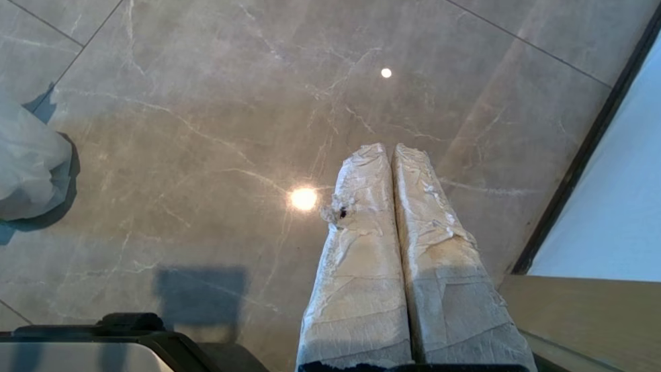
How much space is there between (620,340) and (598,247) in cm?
15.4

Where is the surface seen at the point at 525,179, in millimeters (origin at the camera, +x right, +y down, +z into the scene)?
(308, -10, 672)

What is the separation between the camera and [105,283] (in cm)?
68.9

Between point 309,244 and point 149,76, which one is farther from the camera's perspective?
point 149,76

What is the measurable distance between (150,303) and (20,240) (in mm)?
243

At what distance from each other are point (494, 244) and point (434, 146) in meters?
0.18

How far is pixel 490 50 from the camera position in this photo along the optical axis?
71.8cm

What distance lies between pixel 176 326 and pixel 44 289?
22.0cm

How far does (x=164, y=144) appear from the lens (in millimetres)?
726

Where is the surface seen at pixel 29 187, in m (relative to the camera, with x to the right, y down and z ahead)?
(-0.433, 0.002, 0.637)

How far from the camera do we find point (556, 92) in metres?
0.70

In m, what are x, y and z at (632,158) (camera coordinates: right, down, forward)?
(0.353, -0.032, 0.487)

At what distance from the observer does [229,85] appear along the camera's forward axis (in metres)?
0.74

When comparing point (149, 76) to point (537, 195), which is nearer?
point (537, 195)

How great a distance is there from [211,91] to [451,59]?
0.41 metres

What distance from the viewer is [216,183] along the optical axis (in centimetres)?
70.7

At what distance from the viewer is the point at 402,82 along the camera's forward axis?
71.7cm

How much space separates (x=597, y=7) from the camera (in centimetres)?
72.2

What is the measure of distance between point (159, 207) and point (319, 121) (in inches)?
11.50

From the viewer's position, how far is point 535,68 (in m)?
0.71
